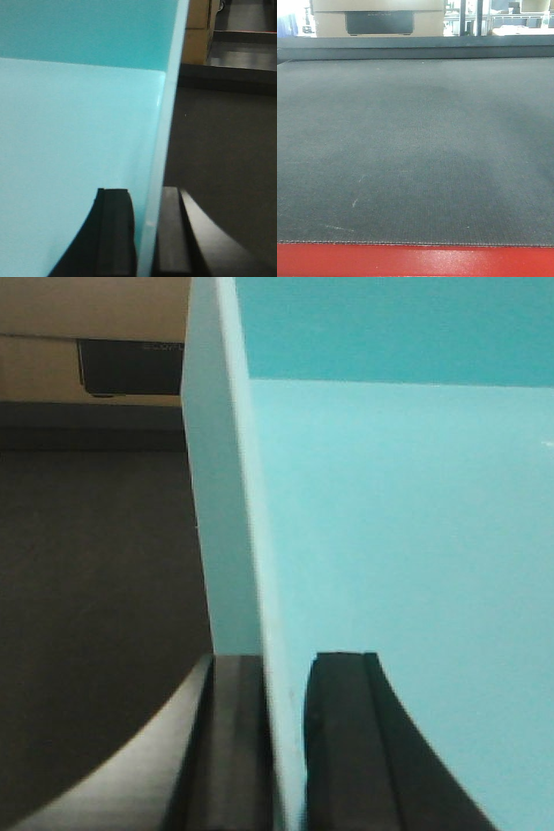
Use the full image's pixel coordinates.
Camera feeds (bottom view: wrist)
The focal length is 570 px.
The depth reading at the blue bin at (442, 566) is 23 cm.
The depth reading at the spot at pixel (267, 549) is 12 cm.
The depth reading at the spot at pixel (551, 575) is 24 cm.
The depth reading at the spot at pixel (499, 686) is 22 cm.
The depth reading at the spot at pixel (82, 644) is 62 cm.
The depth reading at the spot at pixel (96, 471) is 85 cm.
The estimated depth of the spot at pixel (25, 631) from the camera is 62 cm.
